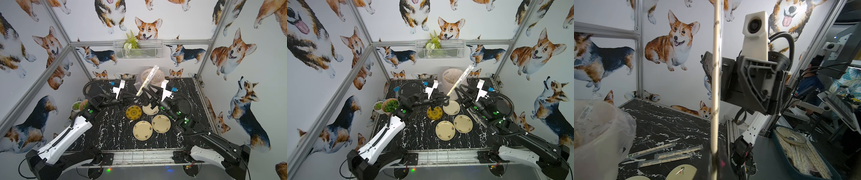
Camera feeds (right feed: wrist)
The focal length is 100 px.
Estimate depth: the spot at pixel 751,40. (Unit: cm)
16.7 centimeters.

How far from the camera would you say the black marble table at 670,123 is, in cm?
62.9 centimeters.

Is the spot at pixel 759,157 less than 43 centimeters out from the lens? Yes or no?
No.

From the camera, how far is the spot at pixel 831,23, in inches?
19.7 inches.

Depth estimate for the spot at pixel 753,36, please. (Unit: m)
0.161 meters.

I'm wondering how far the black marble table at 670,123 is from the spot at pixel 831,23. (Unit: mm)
1008 millimeters.

